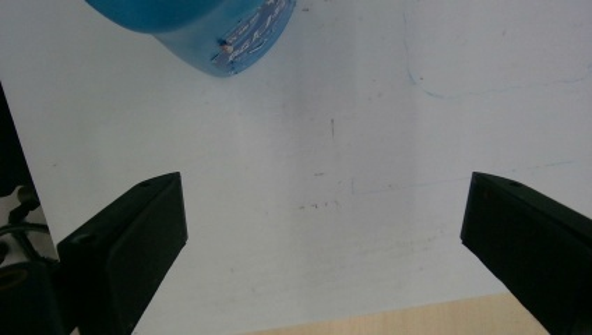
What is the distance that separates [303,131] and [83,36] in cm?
17.4

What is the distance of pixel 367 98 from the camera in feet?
0.795

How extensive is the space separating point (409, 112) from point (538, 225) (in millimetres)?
191

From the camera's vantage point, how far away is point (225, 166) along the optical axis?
246mm

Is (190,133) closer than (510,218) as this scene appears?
No

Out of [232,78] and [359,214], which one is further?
[359,214]

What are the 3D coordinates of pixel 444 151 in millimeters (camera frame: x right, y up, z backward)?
(128, 14, -258)

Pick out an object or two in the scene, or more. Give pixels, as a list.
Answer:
- bottle [210,27]

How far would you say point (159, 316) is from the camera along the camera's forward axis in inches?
10.77

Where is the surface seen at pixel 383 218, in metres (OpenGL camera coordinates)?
(0.079, -0.045, -0.269)

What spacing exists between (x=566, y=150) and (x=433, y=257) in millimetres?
150

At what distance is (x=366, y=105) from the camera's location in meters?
0.243

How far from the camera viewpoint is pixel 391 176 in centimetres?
26.0

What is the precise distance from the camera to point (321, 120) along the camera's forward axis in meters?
0.244

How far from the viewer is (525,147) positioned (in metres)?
0.264

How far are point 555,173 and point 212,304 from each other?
1.091 ft

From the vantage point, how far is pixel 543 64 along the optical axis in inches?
9.75
